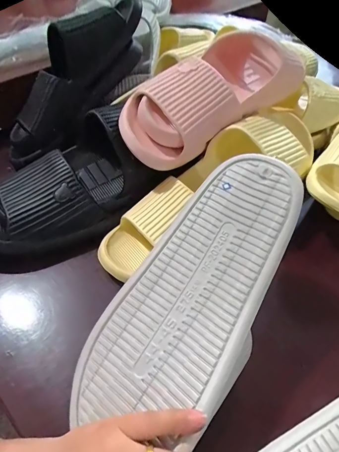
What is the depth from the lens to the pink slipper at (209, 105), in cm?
37.0
